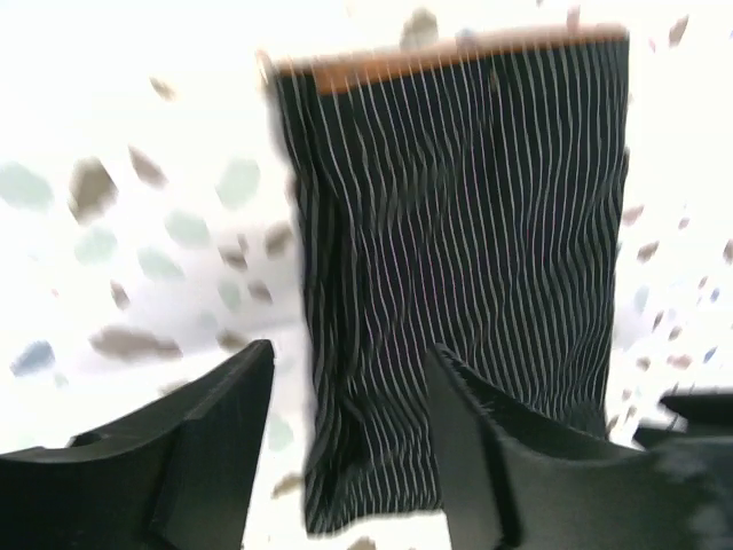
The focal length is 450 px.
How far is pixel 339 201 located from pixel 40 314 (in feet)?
0.383

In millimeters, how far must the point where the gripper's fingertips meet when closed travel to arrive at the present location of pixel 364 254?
54

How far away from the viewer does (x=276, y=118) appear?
16.9 centimetres

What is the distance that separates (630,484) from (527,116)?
7.38 inches

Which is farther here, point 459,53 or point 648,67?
point 648,67

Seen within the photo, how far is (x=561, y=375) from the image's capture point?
25.5 centimetres

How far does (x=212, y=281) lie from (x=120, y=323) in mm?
37

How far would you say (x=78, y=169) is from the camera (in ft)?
0.492

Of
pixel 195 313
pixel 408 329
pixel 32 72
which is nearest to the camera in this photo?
pixel 32 72

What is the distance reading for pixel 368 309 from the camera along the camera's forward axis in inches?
7.84

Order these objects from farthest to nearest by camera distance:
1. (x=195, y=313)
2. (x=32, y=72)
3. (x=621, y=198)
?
1. (x=621, y=198)
2. (x=195, y=313)
3. (x=32, y=72)

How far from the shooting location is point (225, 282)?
0.179 m

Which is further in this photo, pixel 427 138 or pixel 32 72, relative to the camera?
pixel 427 138

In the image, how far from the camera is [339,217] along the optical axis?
0.183 metres

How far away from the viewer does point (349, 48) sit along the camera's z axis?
0.172m

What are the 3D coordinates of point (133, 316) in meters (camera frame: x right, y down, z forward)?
(-0.092, 0.015, 0.170)

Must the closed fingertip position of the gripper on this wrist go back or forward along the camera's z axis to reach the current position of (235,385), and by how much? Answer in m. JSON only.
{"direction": "back", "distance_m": 0.043}

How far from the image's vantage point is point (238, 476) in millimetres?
108

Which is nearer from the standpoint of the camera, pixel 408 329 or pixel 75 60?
pixel 75 60

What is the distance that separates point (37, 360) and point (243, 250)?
0.084 meters

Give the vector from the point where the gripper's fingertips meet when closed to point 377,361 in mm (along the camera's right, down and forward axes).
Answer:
(10, 14, 61)

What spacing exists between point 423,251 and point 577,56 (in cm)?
11.0

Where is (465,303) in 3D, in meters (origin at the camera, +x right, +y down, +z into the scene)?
(0.045, 0.012, 0.219)

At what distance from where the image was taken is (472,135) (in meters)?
0.195

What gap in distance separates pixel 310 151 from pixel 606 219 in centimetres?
16.0

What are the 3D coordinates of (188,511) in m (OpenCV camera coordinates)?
(-0.033, 0.041, 0.079)

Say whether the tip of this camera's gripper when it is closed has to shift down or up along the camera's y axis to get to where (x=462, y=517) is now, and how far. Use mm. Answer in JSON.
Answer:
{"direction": "down", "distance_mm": 27}
